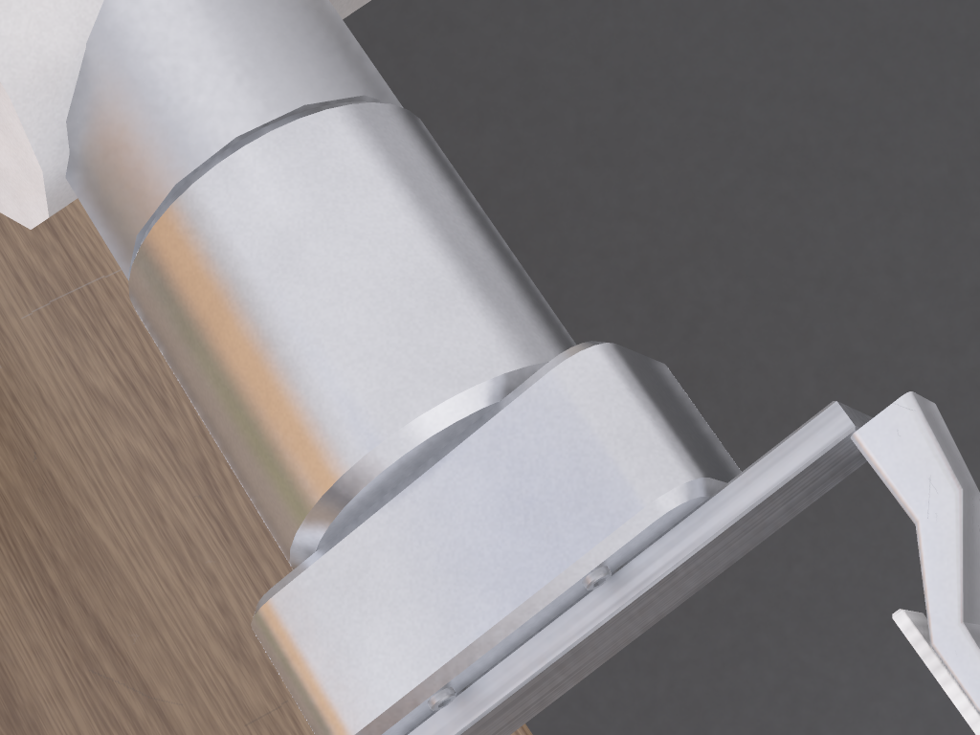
<question>How far away from the viewer does the point at 508,260 sit in centimetres? Digits only.</question>
<answer>40.5</answer>
<question>depth of the point at 543,463
(in centimetres) Digits only.</question>
<answer>37.5</answer>
<question>Quick one: depth of the point at 205,421 in centimetres? Digits only.</question>
<answer>40.9</answer>
<question>Is the distance from the camera to the point at 487,207 smaller than the distance from the camera to the point at 167,33? Answer yes or no.</question>
<answer>no</answer>
<question>Tell me the distance from the camera to the point at 707,33. (in centimetres) Digits only.</question>
<answer>171.1</answer>
